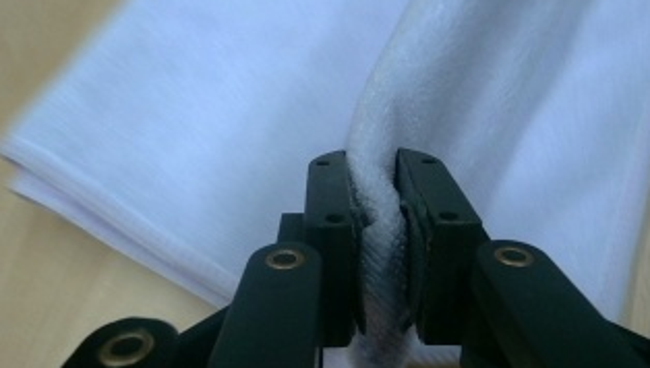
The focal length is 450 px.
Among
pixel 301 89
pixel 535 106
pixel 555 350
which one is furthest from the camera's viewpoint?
pixel 301 89

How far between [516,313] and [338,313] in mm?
33

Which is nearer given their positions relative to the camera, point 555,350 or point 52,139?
point 555,350

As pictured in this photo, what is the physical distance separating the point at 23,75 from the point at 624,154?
0.23 meters

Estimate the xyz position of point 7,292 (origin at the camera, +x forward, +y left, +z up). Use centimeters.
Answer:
(15.2, 10.7, -3.7)

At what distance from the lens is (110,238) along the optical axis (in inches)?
5.82

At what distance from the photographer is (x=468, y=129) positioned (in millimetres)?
129

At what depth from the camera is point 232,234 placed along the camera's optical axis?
0.449 ft

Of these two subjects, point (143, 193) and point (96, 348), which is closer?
point (96, 348)

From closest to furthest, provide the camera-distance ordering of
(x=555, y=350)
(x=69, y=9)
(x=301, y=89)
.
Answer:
(x=555, y=350)
(x=301, y=89)
(x=69, y=9)

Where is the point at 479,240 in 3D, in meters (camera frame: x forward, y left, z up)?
(0.078, -0.027, -0.010)

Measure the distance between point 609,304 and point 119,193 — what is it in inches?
5.71

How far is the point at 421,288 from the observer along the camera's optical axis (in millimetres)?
83

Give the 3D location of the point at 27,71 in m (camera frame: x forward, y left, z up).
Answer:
(0.198, 0.129, 0.049)

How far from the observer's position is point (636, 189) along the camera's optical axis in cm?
11.9

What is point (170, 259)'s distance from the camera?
13.9 centimetres

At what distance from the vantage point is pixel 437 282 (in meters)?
0.08

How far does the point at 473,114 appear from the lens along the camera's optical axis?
0.427 ft

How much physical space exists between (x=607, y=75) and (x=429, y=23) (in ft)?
0.22

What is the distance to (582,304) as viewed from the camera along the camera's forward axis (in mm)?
62

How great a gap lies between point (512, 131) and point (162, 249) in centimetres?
11.2

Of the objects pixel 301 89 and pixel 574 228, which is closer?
pixel 574 228

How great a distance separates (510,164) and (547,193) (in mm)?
13
